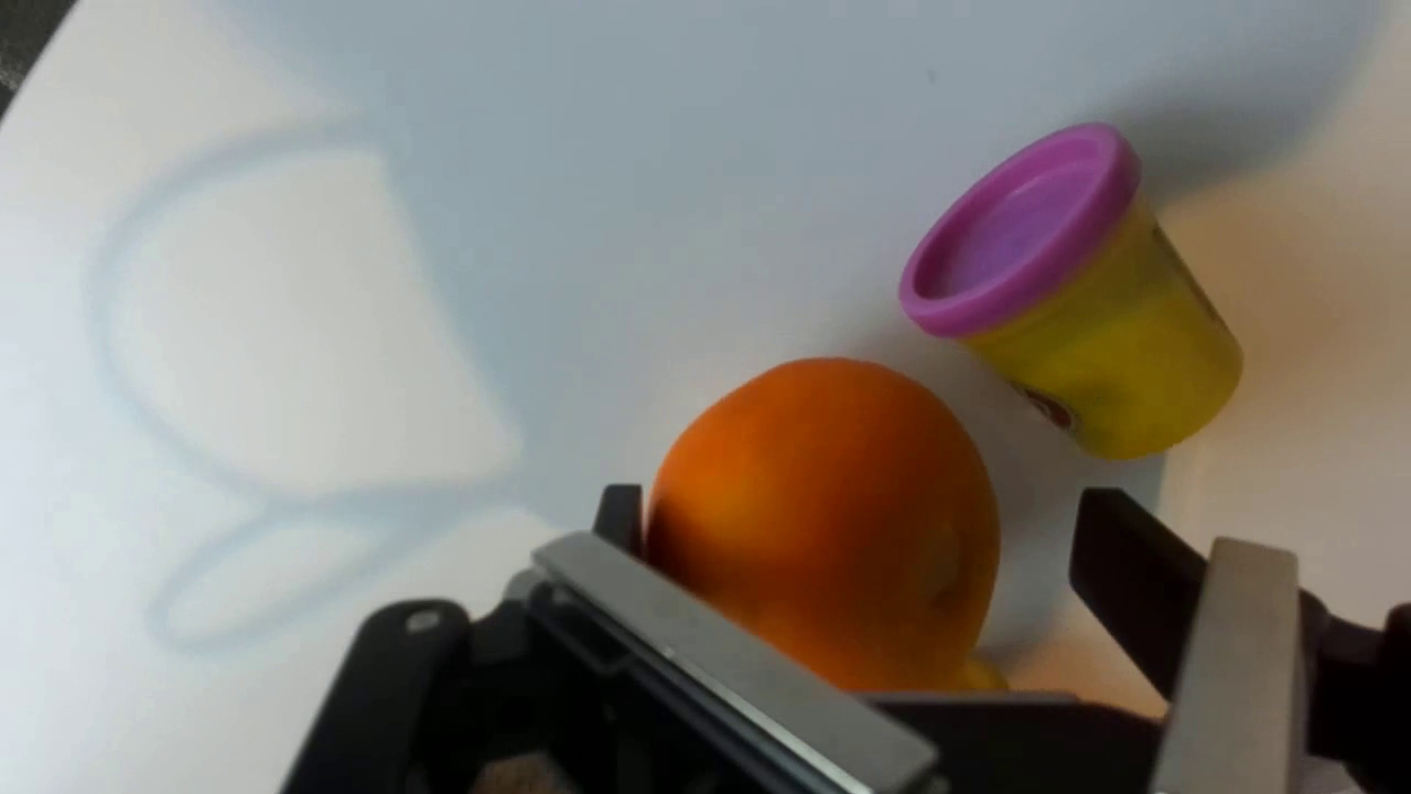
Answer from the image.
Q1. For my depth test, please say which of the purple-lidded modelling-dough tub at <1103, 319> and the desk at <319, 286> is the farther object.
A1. I think the desk.

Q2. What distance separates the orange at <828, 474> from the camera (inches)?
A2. It's 5.8 inches away.

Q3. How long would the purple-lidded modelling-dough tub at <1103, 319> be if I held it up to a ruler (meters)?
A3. Approximately 0.067 meters.

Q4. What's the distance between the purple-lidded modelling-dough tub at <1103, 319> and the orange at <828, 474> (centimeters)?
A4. Straight line: 5.8 centimeters.

